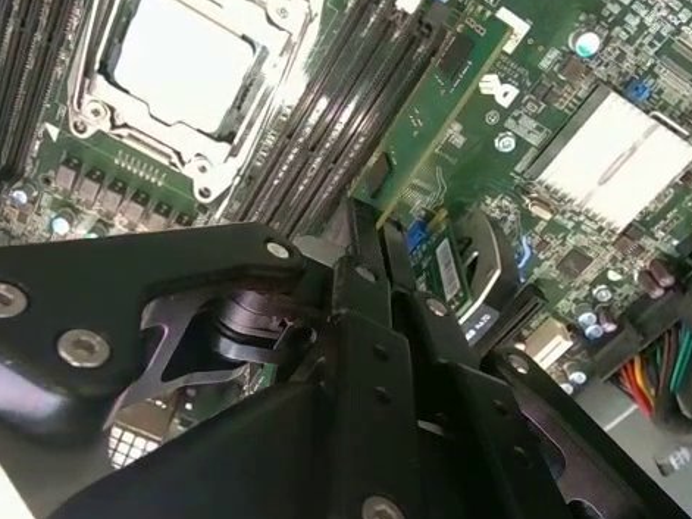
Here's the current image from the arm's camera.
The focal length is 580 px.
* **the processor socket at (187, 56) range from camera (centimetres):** 20.9
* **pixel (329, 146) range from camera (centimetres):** 23.2
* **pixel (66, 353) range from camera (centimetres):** 7.1
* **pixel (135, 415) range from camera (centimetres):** 28.2
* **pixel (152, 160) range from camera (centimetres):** 23.9
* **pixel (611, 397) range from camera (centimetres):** 27.8
